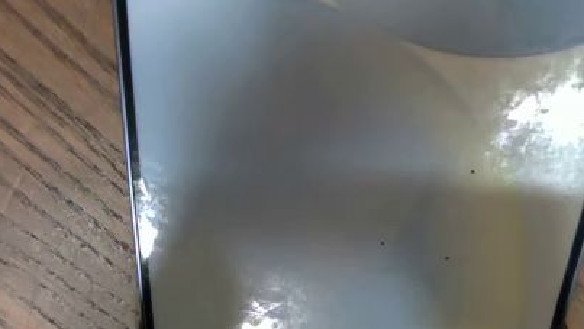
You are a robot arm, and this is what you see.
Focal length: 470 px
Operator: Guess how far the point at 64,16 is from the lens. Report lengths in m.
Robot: 0.083 m
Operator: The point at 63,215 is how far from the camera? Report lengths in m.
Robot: 0.095 m
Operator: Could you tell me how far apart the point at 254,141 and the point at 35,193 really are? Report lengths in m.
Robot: 0.044 m
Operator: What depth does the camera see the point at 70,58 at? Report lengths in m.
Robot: 0.085 m
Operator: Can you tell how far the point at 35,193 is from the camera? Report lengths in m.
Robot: 0.094 m
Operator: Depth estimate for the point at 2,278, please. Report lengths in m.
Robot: 0.101 m
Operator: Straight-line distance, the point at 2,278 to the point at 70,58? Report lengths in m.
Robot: 0.048 m
